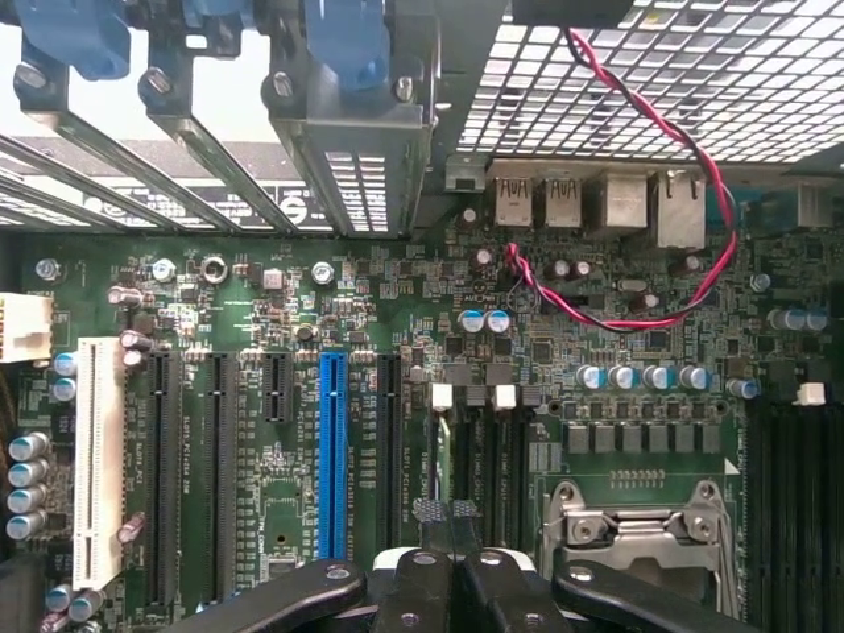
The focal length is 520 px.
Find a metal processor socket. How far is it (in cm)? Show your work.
Pixel: (646, 526)
Endpoints: (543, 548), (732, 548)
Span in the image = 732 − 543 = 189 px
True span ≈ 7.5 cm
Distance from the camera = focal length × true span ÷ span in the image = 520 × 7.5 ÷ 189 = 20.6 cm
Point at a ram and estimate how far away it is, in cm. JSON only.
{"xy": [447, 454], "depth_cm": 16.5}
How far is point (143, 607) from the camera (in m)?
0.190
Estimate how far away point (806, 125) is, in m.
0.138
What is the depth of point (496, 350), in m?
0.198
